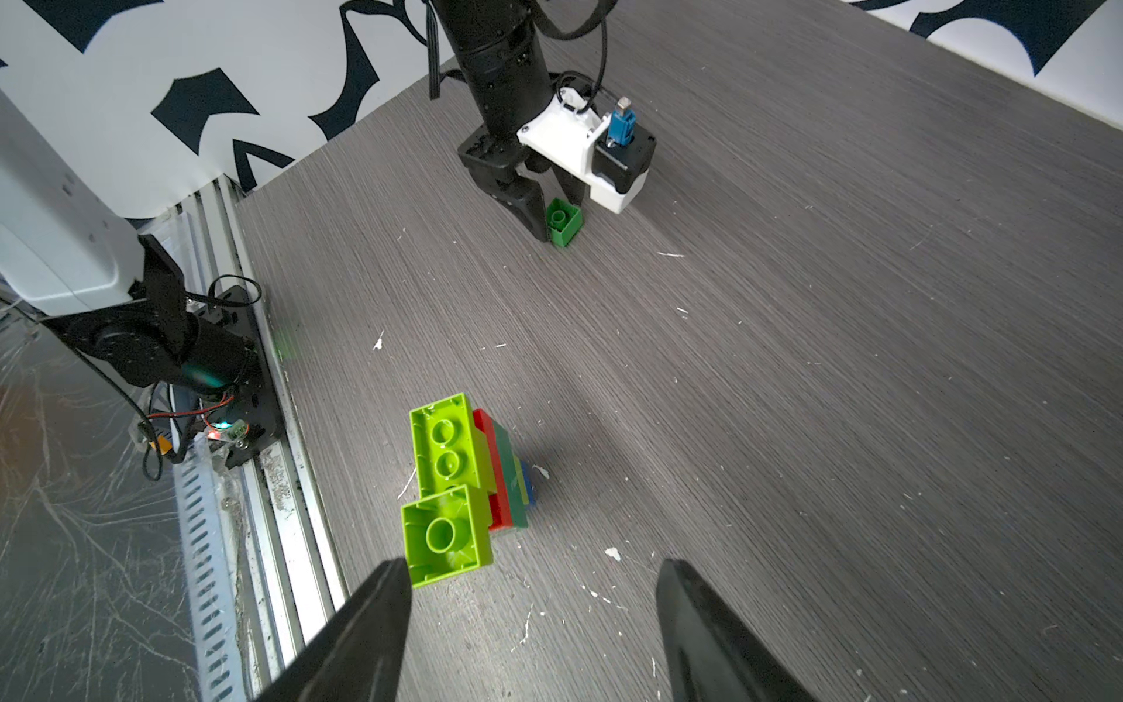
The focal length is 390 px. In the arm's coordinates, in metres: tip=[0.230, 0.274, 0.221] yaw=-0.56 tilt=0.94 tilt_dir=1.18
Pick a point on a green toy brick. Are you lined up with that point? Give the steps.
Green toy brick: pixel (446, 522)
Spot straight below the gripper: (608, 568)
Gap right in the image ≈ -0.058 m
Gap up in the image ≈ 0.018 m
Image right, in the arm's axes = (cos(yaw), sin(yaw)) = (cos(-0.56), sin(-0.56)) = (0.847, -0.531)
Image up, in the arm's axes = (-sin(yaw), cos(yaw)) = (0.531, 0.847)
Move = gap right · image right + gap up · image up = -0.058 · (0.847, -0.531) + 0.018 · (0.531, 0.847) = (-0.040, 0.046) m
New position = tip + move = (0.230, 0.274) + (-0.040, 0.046) = (0.190, 0.320) m
Length of the move = √((-0.040)² + 0.046²) = 0.061 m
Lined up (within 0.02 m)? 0.061 ≥ 0.02, so no
